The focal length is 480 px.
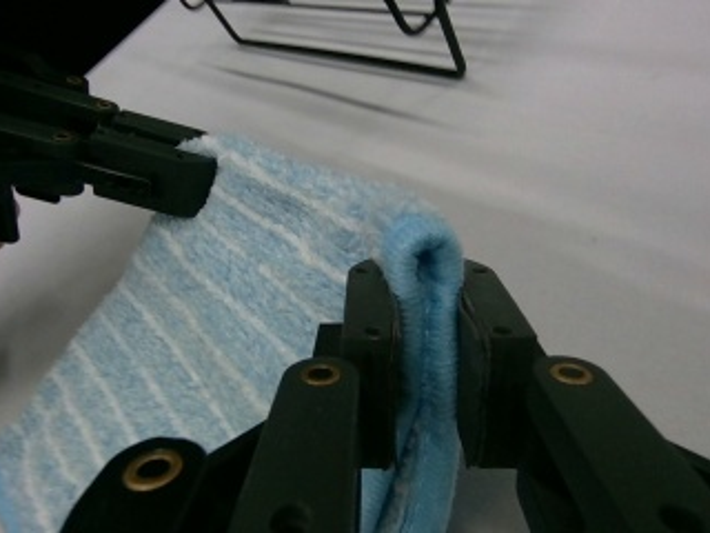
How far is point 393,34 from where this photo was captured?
10.09 inches

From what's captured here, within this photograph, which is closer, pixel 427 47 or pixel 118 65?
pixel 427 47

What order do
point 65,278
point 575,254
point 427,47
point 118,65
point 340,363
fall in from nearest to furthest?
point 340,363
point 575,254
point 427,47
point 65,278
point 118,65

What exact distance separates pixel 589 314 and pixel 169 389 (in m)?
0.133

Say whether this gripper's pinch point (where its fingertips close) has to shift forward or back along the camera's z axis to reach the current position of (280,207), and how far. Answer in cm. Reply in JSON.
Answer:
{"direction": "forward", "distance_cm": 4.6}

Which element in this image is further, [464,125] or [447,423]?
[464,125]

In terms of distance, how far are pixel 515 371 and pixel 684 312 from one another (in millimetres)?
78

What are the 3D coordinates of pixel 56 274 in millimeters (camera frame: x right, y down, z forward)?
(-169, 4, 280)

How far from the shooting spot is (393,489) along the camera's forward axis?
8.5 cm

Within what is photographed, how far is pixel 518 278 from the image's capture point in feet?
0.487

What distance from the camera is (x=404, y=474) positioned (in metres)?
0.084

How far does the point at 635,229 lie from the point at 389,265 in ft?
0.296

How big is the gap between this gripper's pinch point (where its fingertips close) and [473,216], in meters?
0.068

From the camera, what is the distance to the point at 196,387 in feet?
0.510

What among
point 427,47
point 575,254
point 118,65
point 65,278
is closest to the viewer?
point 575,254

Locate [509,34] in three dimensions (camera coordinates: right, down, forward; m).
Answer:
(0.070, -0.105, 0.213)

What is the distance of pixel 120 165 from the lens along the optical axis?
0.550 ft

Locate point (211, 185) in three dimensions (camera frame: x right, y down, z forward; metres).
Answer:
(-0.052, -0.030, 0.179)

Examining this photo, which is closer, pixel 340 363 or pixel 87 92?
pixel 340 363

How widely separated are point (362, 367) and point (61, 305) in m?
0.243

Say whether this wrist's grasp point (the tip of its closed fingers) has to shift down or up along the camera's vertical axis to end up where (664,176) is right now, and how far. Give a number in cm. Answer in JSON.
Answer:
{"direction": "up", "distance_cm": 3.4}

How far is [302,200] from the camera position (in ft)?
0.481

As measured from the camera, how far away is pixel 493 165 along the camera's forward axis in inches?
6.97

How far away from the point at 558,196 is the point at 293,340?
0.098m

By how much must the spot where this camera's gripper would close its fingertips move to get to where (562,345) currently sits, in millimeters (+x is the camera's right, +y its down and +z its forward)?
(44, 15, 19)

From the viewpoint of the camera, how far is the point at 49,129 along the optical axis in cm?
16.2
